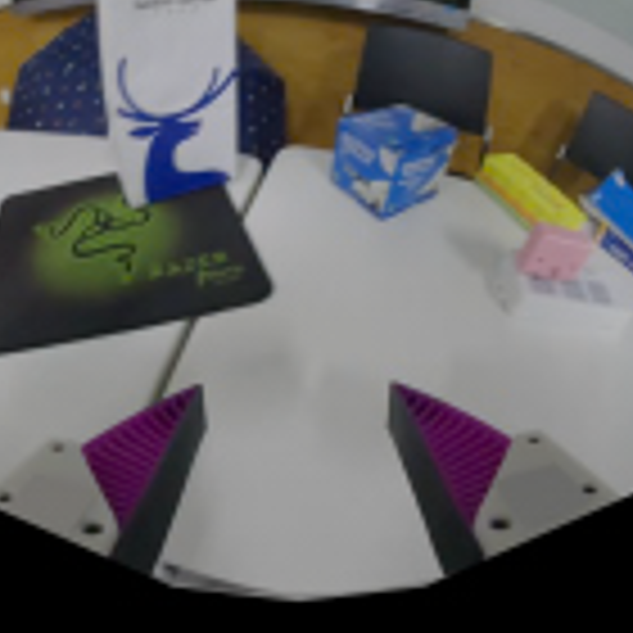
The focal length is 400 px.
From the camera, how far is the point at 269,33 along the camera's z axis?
1.16m

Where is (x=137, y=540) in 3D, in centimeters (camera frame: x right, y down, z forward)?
(-4.3, 6.0, 8.1)

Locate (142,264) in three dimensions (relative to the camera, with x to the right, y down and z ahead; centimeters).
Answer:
(-15.9, -4.3, 33.5)

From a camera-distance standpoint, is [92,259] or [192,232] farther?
[192,232]

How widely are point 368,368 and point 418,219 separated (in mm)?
215

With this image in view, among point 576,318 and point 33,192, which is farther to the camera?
point 33,192

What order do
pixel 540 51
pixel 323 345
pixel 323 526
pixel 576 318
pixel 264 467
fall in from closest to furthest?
pixel 323 526 → pixel 264 467 → pixel 323 345 → pixel 576 318 → pixel 540 51

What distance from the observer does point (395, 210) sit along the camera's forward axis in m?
0.43

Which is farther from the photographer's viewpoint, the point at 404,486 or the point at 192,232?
the point at 192,232

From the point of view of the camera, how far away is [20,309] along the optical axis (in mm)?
278

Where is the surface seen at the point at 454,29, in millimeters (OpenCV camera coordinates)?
(512, -980, 1060)

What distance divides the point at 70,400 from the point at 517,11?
5.312ft

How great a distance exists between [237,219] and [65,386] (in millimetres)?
237

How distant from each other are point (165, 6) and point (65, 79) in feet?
2.41

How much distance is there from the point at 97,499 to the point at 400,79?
1.23 meters

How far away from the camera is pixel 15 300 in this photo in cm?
28.2

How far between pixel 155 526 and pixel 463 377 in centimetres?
26.7

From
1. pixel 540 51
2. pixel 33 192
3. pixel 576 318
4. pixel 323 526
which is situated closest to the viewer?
pixel 323 526

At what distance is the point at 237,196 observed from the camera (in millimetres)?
422

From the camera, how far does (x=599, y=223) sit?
47.3cm

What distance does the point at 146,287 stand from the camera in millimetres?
321

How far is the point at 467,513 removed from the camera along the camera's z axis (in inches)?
3.28

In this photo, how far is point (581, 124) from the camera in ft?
3.34
